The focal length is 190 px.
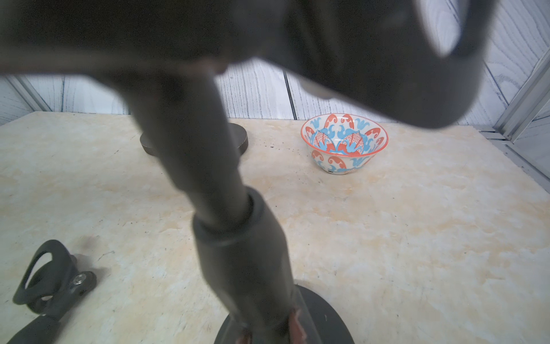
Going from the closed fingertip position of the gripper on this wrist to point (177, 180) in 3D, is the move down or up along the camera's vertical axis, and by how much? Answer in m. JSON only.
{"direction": "up", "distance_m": 0.051}

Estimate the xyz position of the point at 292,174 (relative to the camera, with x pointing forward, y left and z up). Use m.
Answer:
(0.301, -0.033, 0.012)

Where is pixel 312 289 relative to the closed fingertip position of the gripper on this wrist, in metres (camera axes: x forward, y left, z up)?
(0.088, -0.038, -0.044)

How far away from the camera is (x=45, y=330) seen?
155 millimetres

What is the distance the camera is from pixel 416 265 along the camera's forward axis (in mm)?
194

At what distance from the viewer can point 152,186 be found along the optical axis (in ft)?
0.979

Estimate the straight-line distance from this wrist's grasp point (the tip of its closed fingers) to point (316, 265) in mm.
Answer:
117

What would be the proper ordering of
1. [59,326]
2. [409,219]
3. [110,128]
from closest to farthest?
[59,326] < [409,219] < [110,128]

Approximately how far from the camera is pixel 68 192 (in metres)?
0.297

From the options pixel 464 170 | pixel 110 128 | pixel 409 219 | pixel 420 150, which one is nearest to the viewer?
pixel 409 219

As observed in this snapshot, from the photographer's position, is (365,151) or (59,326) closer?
(59,326)

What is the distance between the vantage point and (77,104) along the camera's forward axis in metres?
0.546

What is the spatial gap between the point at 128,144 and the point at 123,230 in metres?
0.224

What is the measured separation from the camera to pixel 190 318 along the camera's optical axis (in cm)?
17.1

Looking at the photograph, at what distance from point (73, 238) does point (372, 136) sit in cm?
42.7

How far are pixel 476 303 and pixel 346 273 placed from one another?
10.9 centimetres

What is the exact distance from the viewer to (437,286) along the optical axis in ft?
0.590

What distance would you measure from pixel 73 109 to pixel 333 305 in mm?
795

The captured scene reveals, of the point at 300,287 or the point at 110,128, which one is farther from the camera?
the point at 110,128

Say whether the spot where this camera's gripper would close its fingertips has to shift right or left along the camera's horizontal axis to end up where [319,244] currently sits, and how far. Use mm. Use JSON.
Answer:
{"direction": "right", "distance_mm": 53}

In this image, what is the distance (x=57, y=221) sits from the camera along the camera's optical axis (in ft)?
0.847

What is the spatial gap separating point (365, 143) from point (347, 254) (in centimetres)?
17.7

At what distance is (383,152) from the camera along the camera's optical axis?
1.082ft

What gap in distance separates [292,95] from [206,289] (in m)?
0.400

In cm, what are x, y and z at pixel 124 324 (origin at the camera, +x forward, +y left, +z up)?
(17.0, 13.1, -11.6)

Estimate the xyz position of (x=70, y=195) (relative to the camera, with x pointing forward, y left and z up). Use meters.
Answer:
(0.293, 0.306, -0.017)

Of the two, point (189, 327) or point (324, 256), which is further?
point (324, 256)
